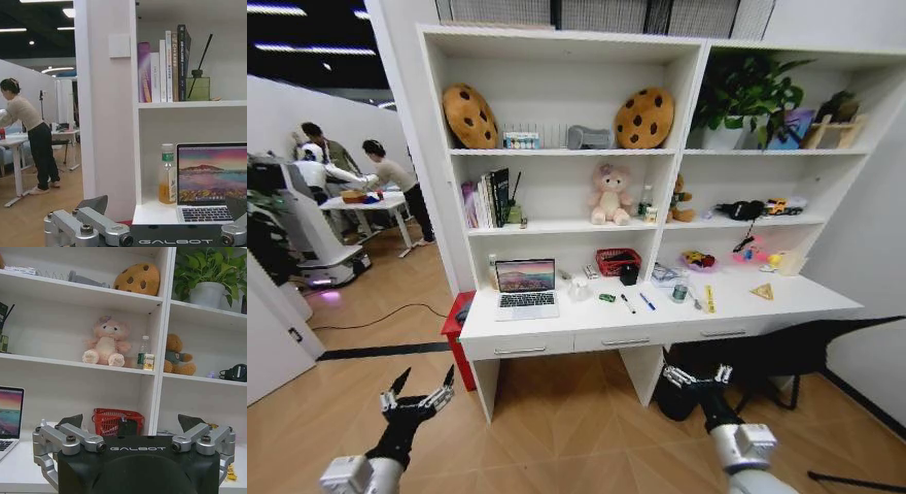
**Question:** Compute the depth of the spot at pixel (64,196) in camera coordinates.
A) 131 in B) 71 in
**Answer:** A)

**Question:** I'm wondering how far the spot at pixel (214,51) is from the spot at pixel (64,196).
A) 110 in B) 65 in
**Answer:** A)

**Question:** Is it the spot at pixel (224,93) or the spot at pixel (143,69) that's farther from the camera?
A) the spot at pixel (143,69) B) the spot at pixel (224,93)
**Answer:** B)

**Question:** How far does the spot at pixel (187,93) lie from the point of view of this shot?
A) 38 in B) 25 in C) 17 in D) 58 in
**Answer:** A)

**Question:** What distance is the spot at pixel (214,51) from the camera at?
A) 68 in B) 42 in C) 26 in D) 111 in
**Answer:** B)

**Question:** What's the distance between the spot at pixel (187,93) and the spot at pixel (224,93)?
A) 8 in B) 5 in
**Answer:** A)

